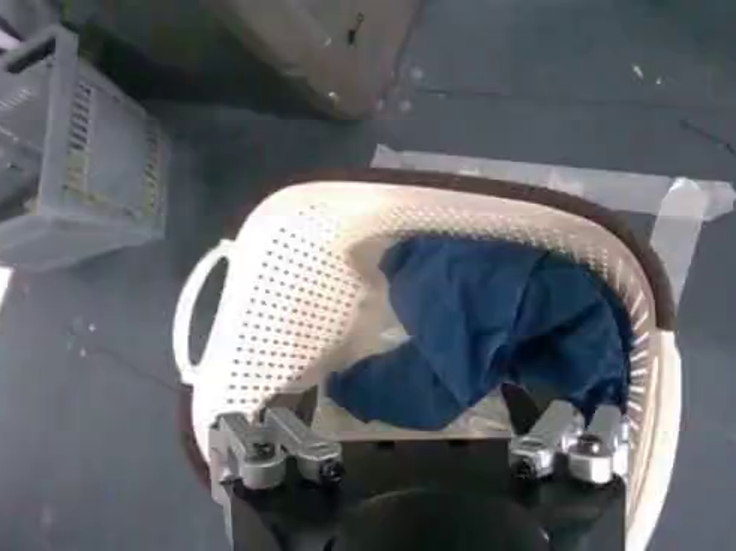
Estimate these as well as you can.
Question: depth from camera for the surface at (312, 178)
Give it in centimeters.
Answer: Close to 46.1 centimeters.

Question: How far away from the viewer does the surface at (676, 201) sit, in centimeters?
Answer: 51.9 centimeters, roughly.

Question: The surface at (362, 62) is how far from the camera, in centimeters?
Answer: Around 64.7 centimeters.

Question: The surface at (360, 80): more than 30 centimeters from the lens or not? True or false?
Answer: true

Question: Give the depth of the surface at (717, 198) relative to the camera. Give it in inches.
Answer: I'd estimate 19.7 inches.

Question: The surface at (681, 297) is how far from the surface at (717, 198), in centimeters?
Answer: Somewhere around 11.2 centimeters.

